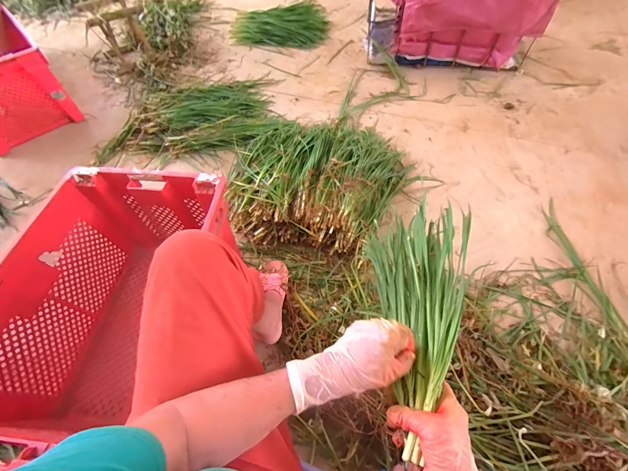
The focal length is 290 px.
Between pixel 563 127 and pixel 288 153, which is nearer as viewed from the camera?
pixel 288 153

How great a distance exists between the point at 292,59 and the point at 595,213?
1.532m

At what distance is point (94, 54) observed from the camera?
167.1 cm

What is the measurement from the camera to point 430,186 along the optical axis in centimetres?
108.4

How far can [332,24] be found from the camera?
178.0cm

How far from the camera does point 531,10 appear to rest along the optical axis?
46.98 inches

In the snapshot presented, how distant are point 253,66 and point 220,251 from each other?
4.862 ft

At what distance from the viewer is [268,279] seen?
86.7 centimetres

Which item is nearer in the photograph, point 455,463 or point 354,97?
point 455,463

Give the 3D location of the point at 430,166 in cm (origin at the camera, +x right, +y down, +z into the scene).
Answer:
(45.5, -26.8, 114.4)

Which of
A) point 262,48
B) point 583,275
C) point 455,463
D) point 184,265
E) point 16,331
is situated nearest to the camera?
point 455,463

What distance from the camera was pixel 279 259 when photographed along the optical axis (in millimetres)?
974

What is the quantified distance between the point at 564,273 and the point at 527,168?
44.0cm

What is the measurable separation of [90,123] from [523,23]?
2010mm

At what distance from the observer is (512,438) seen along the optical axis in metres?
0.611

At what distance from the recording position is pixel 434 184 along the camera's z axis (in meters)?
1.092

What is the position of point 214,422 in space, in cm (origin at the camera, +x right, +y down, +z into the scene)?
(-11.3, 21.3, 33.3)

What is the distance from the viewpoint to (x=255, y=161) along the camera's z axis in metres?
1.124

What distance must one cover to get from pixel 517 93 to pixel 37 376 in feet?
6.597

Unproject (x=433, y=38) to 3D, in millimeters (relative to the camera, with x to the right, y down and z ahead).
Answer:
(565, -931, 1384)

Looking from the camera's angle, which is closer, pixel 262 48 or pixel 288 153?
pixel 288 153

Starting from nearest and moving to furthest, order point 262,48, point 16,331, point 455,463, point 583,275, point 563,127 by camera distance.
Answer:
point 455,463 → point 16,331 → point 583,275 → point 563,127 → point 262,48

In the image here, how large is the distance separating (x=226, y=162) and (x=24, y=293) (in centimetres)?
73.7
